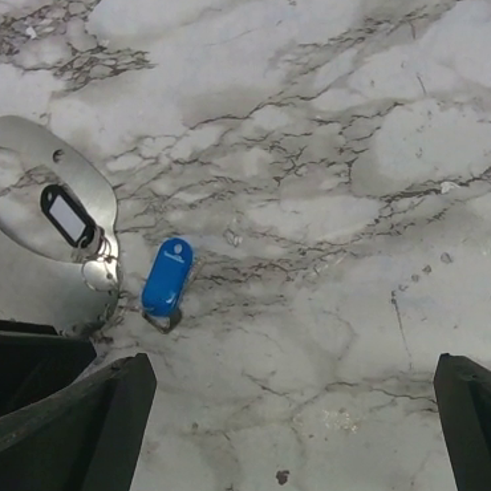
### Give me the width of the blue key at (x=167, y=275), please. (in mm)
23 millimetres

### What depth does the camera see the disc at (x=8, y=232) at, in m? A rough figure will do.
0.34 metres

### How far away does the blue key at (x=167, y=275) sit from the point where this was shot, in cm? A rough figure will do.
31 centimetres

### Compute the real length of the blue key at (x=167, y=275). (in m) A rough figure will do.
0.06 metres

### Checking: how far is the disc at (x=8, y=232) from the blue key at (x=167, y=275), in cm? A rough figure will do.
12 centimetres

